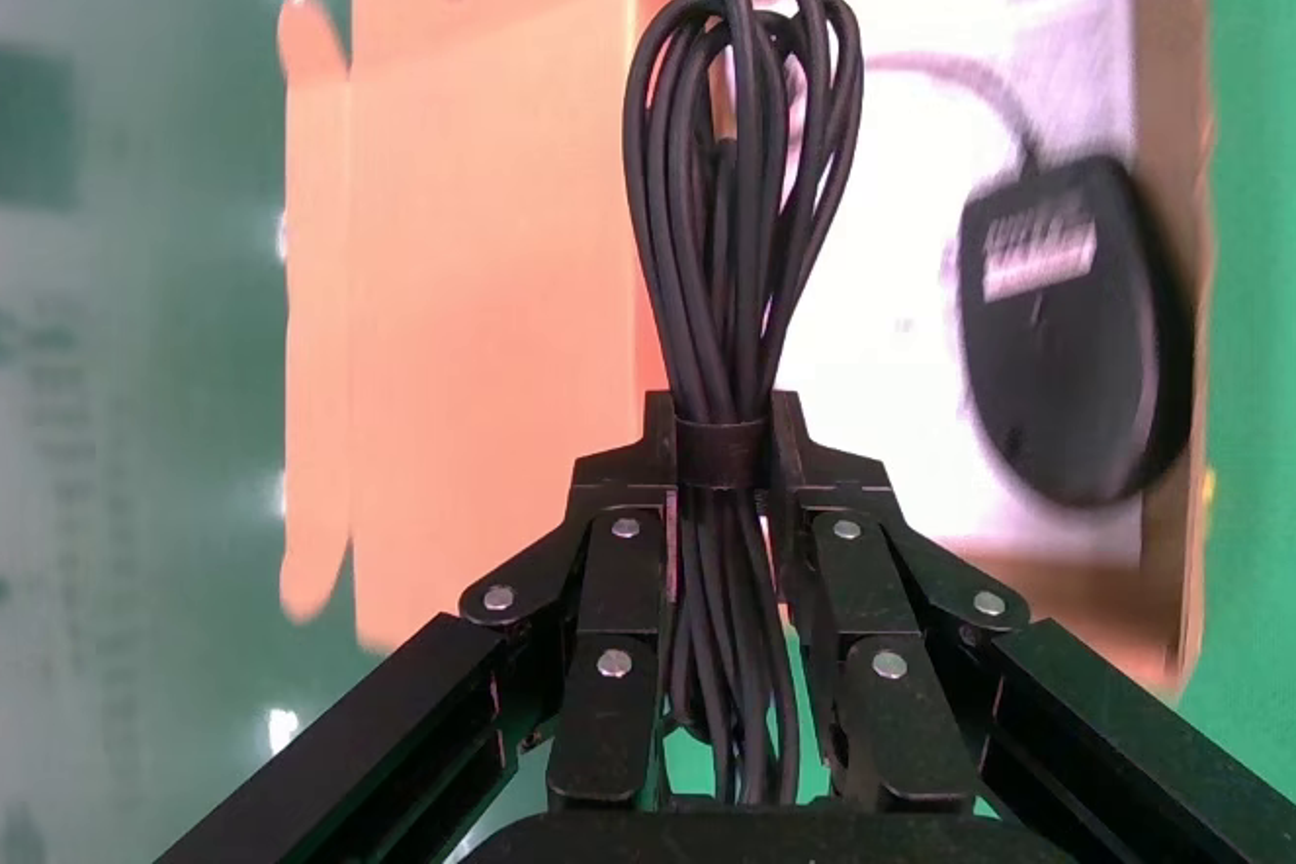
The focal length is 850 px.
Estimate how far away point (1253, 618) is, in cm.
22.4
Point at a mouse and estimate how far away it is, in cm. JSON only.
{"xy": [1074, 325], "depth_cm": 24.2}
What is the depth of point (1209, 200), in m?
0.228
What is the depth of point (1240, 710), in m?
0.226
